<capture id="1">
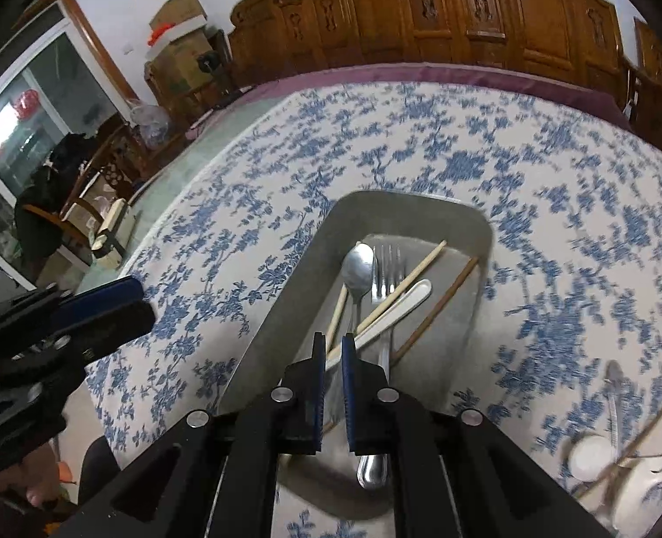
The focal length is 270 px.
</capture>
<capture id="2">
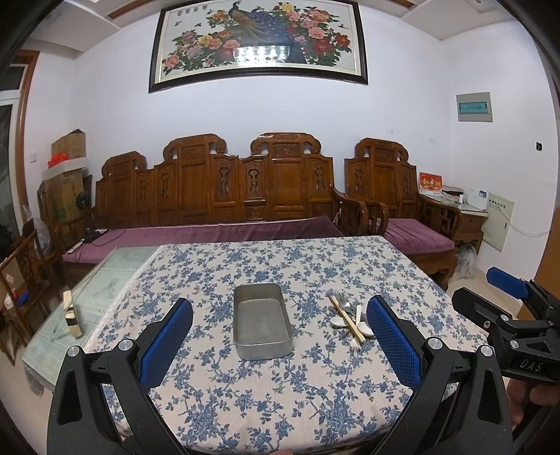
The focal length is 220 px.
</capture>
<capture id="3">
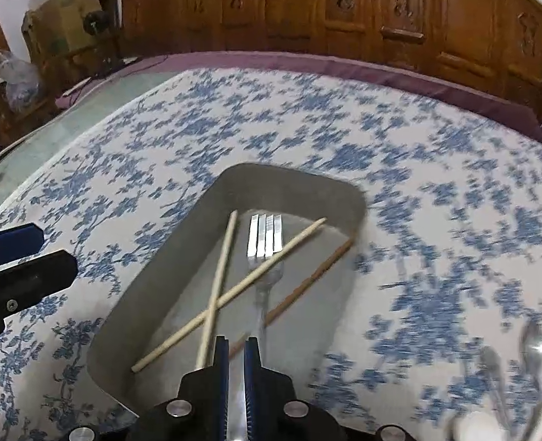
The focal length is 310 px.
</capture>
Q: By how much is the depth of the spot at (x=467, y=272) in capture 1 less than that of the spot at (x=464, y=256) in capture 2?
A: 116.6 centimeters
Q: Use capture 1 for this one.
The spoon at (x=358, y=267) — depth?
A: about 21.8 centimeters
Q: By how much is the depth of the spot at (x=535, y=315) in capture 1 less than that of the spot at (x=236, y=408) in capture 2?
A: 12.7 centimeters
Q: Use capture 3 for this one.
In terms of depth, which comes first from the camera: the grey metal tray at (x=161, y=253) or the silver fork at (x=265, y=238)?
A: the grey metal tray
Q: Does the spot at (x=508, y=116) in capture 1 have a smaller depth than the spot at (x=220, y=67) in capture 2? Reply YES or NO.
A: YES
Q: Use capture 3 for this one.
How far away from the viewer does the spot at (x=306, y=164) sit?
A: about 35.3 centimeters
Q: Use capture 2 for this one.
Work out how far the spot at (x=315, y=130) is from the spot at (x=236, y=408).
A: about 168.4 centimeters
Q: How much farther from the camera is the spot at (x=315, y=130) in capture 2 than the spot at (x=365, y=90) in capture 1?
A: 101.3 centimeters
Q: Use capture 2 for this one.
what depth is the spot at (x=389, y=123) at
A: about 146.4 centimeters
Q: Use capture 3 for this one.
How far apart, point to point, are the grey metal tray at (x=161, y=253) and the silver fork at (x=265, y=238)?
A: about 8.7 centimeters
